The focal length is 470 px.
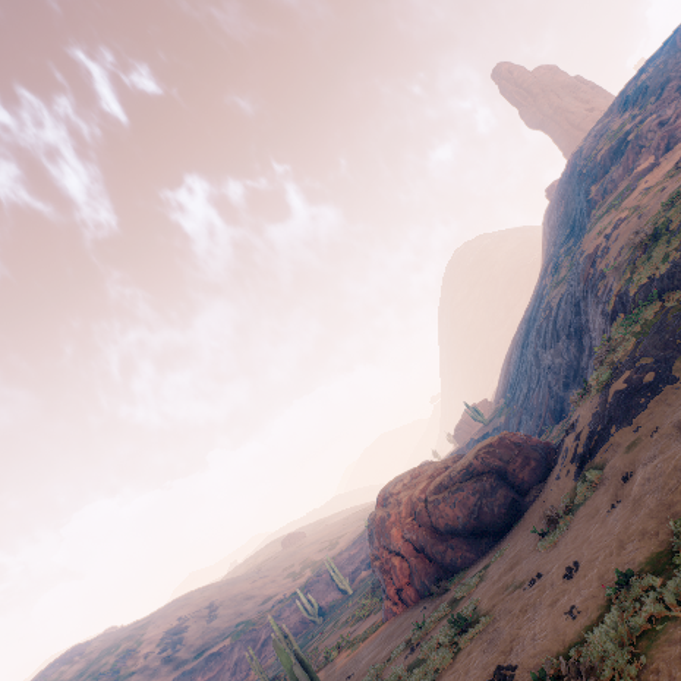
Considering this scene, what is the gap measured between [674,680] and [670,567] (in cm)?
280

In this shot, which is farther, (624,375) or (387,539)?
(387,539)

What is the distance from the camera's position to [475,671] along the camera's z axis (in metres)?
10.2

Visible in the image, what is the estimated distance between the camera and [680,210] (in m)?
20.6

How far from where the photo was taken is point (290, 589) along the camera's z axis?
6506cm

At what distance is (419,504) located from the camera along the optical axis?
2175 cm

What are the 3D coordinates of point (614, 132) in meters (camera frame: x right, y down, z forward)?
(31.84, -24.10, 52.40)

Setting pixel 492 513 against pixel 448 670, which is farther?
pixel 492 513

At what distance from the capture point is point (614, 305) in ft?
73.5

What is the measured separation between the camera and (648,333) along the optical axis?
1740 cm

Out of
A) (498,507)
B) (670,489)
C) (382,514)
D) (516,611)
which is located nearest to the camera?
(670,489)

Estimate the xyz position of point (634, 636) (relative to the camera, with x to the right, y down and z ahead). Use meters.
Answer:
(4.46, 4.45, 6.96)

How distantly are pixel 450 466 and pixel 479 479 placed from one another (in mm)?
3166

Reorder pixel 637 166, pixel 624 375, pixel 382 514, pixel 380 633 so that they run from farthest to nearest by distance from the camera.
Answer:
1. pixel 637 166
2. pixel 382 514
3. pixel 380 633
4. pixel 624 375

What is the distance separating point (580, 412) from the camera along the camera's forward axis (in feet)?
61.6

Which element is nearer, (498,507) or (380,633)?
(498,507)

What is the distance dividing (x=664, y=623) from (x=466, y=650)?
6.15 meters

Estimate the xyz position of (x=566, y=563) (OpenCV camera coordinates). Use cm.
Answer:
(563, 552, 1150)

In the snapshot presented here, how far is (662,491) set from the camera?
1063cm

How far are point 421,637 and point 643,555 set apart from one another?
9.35 metres

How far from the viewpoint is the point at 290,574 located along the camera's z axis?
239ft

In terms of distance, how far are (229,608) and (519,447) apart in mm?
62714

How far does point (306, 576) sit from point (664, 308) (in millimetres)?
63020
